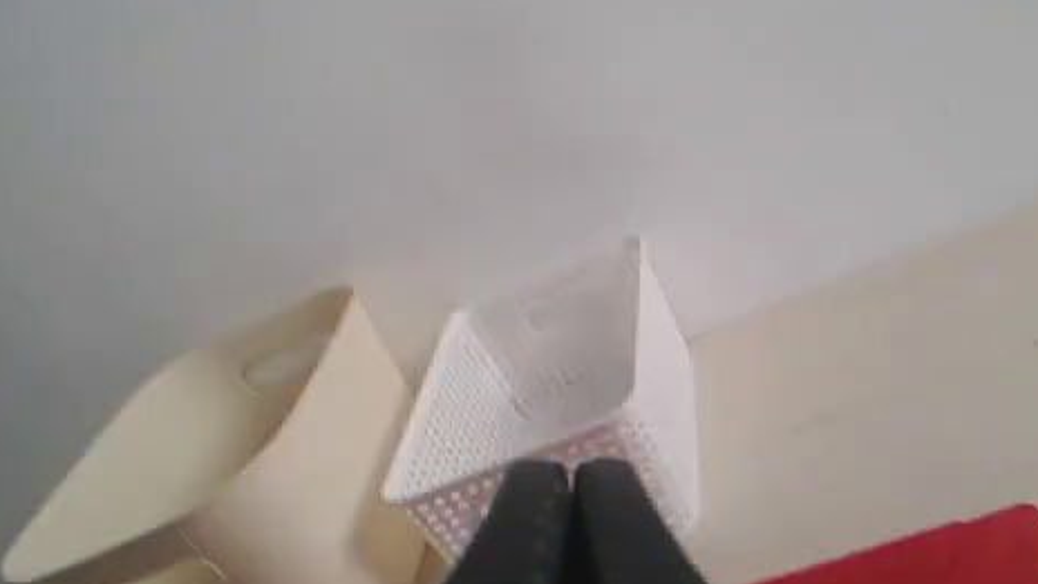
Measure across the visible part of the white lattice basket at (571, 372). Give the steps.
Actual size ≈ 16.4 cm
Edge pixels: (412, 414), (692, 382)
Apparent size = sqrt((692 - 412)^2 + (414 - 382)^2) = 282 px
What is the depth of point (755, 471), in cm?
57.7
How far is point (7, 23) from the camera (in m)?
0.68
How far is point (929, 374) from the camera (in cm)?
57.8
